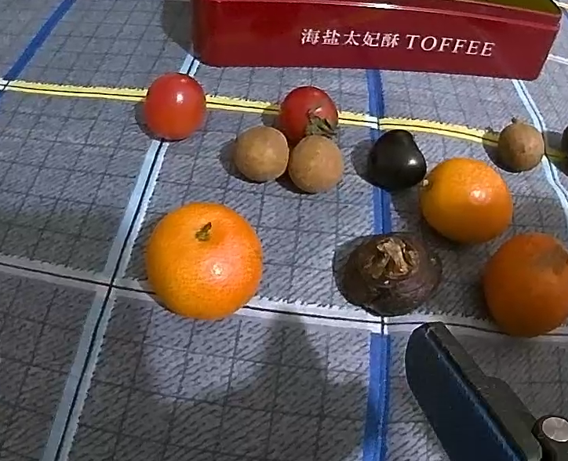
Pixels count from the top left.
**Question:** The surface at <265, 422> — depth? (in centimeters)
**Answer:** 15.4 centimeters.

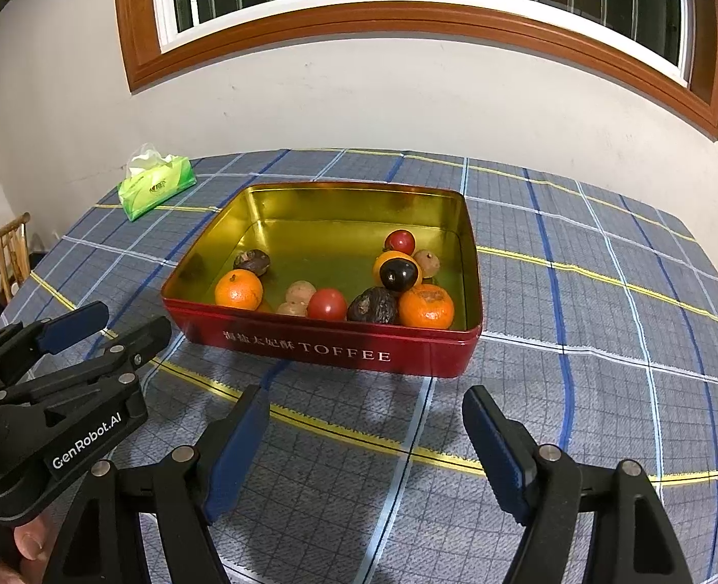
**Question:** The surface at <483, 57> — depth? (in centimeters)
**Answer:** 42.9 centimeters.

